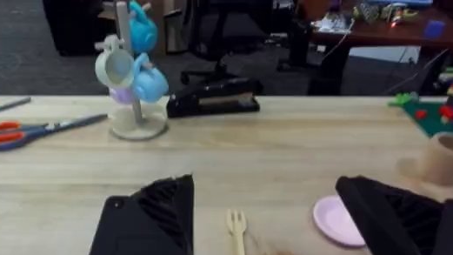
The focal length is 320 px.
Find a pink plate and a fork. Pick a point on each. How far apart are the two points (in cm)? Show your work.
Pink plate: pixel (336, 221), depth ≈ 41.5 cm
Fork: pixel (237, 235), depth ≈ 40.1 cm
Difference across the image ≈ 13.2 cm
Depth difference = 41.5 - 40.1 = 1.4 cm
Total distance = √(difference across the image² + depth difference²) = √(13.2² + 1.4²) = 13.3 cm
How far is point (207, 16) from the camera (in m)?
2.003
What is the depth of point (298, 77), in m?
2.679
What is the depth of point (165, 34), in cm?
299.6
